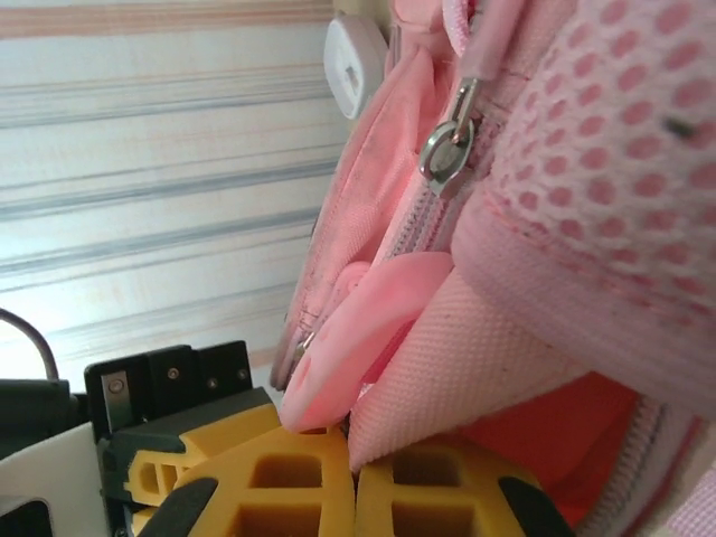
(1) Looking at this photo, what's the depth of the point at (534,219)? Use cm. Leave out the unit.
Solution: 5.3
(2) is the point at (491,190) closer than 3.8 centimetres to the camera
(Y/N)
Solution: N
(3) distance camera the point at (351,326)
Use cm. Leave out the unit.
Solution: 7.4
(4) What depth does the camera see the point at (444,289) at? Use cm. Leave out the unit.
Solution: 6.3
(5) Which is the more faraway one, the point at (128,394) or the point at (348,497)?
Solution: point at (128,394)
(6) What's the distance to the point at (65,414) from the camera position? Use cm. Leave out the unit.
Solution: 22.2
